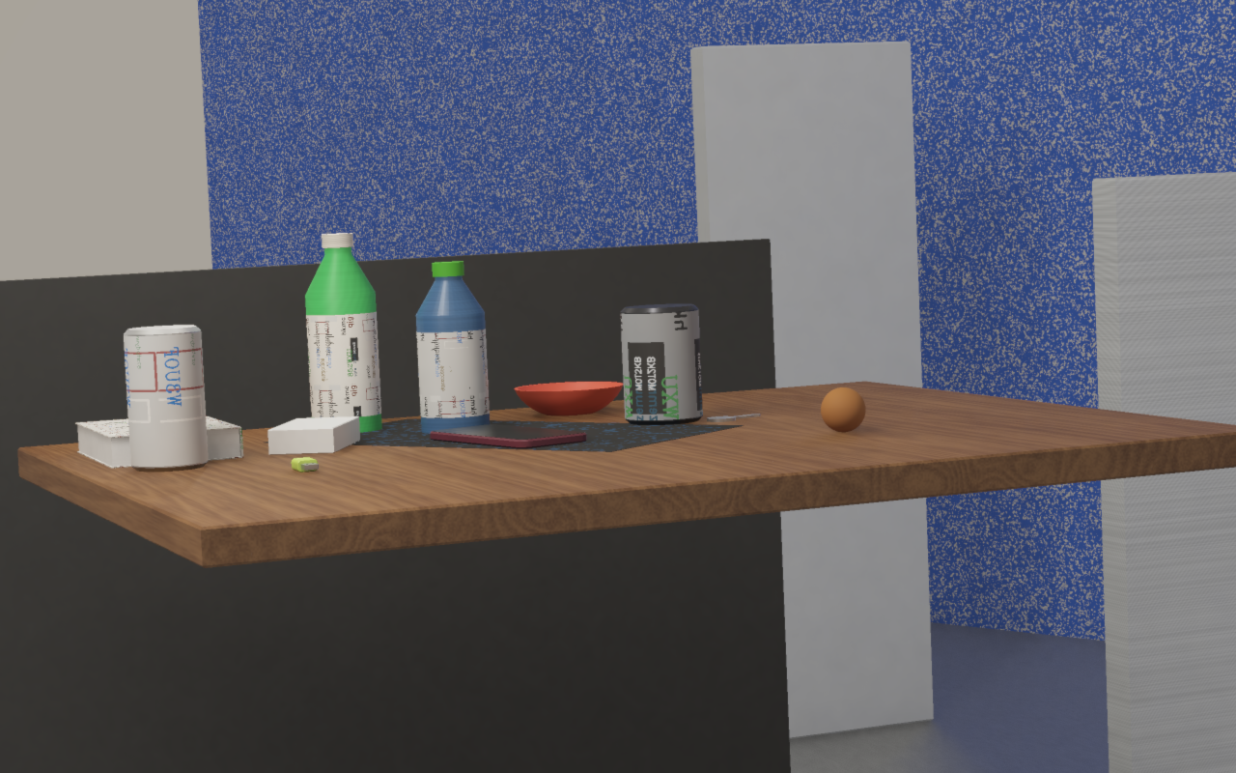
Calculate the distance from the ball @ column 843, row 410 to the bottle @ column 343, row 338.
1.7 ft.
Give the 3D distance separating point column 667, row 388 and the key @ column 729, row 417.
0.2 ft.
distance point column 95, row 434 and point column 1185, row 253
7.0 ft.
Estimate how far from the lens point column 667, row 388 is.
8.3 ft.
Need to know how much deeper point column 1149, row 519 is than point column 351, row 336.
4.9 ft.
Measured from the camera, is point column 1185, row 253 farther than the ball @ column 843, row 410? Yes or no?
Yes.
